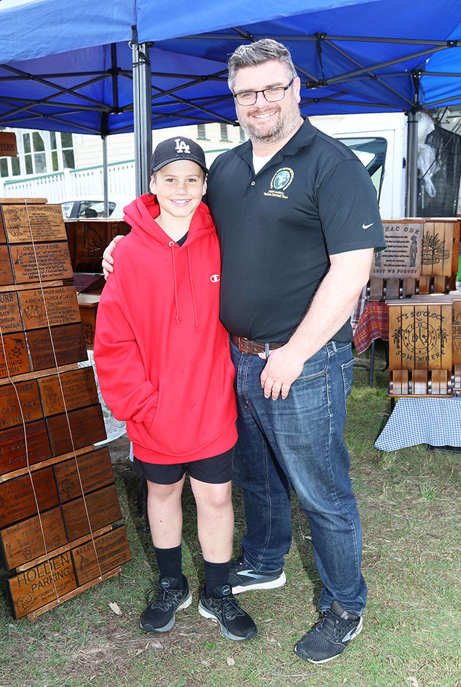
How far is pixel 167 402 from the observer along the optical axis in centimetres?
206

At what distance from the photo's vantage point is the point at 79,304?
3.07 metres

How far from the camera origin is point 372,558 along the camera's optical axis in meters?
2.83

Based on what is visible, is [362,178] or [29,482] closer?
[362,178]

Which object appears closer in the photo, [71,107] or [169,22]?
[169,22]

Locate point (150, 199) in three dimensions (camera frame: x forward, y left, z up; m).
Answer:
(2.23, 0.30, 0.53)

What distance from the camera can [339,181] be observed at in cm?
180

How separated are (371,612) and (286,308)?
135 centimetres

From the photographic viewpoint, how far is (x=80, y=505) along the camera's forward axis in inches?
100

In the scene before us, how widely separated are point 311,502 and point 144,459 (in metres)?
0.61

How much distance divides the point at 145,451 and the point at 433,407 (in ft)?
7.89

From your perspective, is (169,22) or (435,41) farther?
(435,41)

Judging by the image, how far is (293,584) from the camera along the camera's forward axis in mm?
2645

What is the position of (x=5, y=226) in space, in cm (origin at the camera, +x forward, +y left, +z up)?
(231, 86, 45)

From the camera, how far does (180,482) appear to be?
228 cm

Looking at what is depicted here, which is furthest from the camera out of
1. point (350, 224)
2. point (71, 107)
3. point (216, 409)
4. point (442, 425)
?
point (71, 107)

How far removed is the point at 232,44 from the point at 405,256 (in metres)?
2.01

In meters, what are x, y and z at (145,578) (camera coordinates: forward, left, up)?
(2.70, 0.38, -1.05)

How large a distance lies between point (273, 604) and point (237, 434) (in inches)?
31.2

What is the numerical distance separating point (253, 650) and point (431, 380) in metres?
2.18

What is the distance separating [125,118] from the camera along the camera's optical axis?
21.6 feet

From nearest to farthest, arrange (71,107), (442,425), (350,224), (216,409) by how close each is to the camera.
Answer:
1. (350,224)
2. (216,409)
3. (442,425)
4. (71,107)

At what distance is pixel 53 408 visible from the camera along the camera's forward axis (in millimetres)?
2459
